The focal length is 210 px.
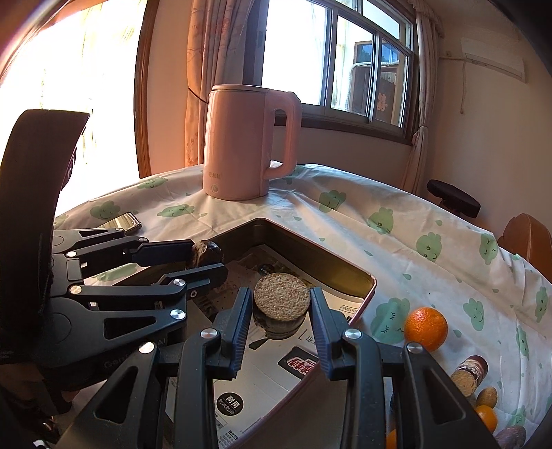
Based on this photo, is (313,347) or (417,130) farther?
(417,130)

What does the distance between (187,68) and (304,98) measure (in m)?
0.783

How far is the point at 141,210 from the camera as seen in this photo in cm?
33.1

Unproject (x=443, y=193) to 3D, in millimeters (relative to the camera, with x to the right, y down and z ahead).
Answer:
(1452, -391, 1420)

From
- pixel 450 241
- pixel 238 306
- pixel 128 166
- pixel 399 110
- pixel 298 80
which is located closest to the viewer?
pixel 238 306

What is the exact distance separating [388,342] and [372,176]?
5.954ft

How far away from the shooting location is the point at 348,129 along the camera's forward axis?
4.325ft

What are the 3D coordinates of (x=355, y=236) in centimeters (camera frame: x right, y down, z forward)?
(11.4, -0.2, 29.8)

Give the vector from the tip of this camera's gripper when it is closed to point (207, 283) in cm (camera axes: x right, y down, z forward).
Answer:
(-4.7, -0.7, 0.1)

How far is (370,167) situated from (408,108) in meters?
0.894

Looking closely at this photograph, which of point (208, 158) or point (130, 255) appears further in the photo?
point (208, 158)

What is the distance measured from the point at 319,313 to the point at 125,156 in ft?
3.712

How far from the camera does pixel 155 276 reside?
16.5cm

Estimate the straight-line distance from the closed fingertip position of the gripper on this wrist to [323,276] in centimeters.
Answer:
9.8

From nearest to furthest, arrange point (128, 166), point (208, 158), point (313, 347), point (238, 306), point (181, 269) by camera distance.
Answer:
1. point (238, 306)
2. point (313, 347)
3. point (181, 269)
4. point (208, 158)
5. point (128, 166)

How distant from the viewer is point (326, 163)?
1388 mm

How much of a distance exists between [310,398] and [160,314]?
0.119 meters

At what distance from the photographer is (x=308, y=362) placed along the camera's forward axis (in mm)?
143

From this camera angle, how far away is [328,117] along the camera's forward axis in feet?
4.096

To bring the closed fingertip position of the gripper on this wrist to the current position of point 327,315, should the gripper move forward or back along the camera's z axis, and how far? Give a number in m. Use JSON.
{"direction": "back", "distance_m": 0.040}

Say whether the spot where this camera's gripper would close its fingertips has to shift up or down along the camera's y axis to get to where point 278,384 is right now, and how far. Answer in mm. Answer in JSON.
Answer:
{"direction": "down", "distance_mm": 70}

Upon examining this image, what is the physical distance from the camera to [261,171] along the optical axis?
37.9 centimetres

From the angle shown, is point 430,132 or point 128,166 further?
point 430,132

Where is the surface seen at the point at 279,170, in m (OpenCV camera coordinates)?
(0.002, -0.121, 0.370)

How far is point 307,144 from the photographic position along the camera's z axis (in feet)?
4.062

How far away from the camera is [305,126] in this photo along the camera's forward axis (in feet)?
3.811

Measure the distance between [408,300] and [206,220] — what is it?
298 millimetres
